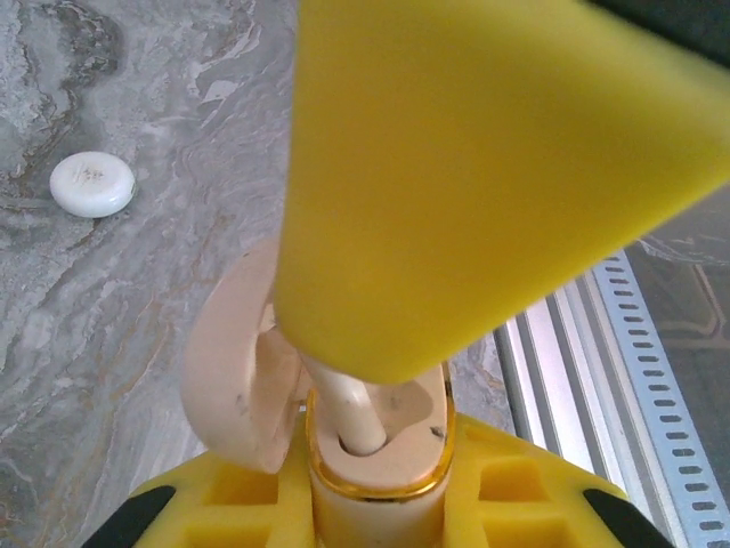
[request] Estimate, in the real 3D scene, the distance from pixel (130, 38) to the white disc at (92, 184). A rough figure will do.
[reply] 18 centimetres
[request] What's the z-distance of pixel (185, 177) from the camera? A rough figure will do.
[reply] 33 centimetres
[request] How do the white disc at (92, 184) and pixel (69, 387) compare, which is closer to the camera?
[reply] pixel (69, 387)
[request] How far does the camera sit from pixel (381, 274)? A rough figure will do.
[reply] 4 centimetres
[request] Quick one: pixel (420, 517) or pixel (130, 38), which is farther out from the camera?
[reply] pixel (130, 38)
